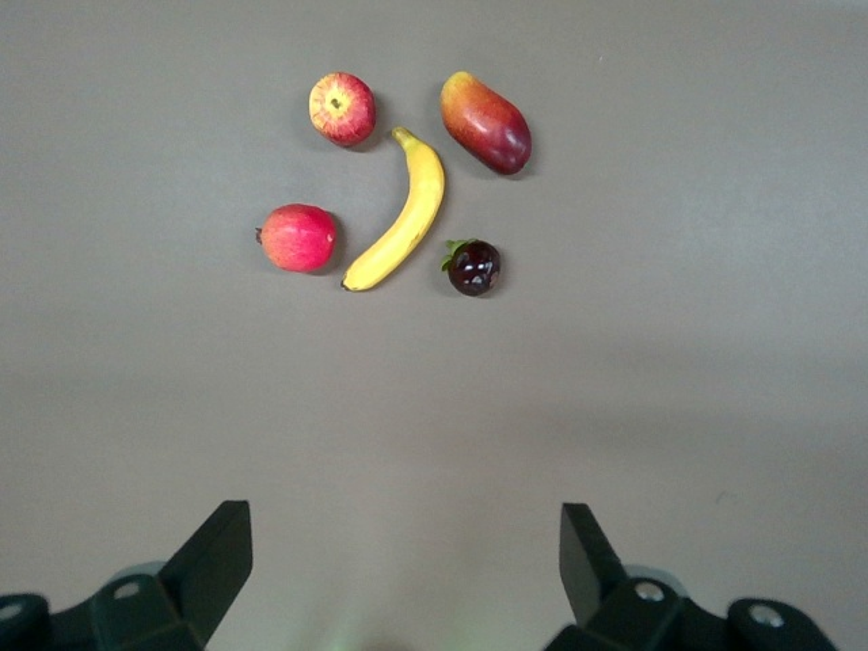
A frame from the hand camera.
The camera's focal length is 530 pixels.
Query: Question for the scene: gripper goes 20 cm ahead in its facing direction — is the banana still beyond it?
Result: yes
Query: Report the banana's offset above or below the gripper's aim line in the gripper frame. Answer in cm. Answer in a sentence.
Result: Relative to where the jaws point in the wrist view, the banana is 13.2 cm up.
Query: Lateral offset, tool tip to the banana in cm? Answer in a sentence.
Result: The left-right offset of the banana with respect to the end effector is 2.7 cm left.
